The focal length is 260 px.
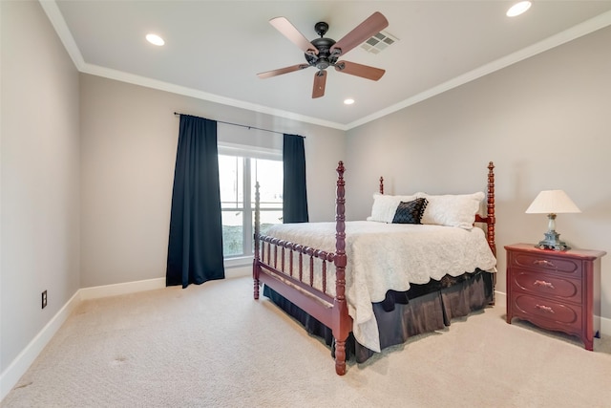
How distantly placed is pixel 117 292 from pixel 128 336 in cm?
124

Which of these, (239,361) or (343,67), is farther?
(343,67)

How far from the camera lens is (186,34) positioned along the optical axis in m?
2.38

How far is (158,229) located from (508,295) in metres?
3.95

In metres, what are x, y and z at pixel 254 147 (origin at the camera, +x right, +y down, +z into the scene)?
(-0.81, -0.89, 4.10)

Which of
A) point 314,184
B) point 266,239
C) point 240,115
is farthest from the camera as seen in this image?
point 314,184

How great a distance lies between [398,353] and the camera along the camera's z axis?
1925 mm

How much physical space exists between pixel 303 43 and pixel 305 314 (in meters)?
2.24

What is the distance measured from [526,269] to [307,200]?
3.14 m

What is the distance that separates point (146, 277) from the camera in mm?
3281

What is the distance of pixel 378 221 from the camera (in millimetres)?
3492

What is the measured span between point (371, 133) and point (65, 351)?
4559mm

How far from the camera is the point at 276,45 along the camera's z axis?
253 centimetres

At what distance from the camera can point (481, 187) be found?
3008mm

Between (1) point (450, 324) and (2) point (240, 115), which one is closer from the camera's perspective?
(1) point (450, 324)

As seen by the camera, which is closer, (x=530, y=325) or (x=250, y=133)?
(x=530, y=325)

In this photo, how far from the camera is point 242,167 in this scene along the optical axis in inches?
164

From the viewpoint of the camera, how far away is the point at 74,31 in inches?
92.1

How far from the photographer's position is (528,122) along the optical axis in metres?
2.65

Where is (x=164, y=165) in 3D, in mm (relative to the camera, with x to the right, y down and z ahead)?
(-1859, -504, 3408)

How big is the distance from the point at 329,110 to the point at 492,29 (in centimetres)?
234

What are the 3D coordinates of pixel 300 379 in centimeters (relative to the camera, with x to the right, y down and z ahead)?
(-3, 111, 163)

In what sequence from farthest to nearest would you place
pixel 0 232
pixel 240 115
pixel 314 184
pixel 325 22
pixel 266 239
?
pixel 314 184
pixel 240 115
pixel 266 239
pixel 325 22
pixel 0 232
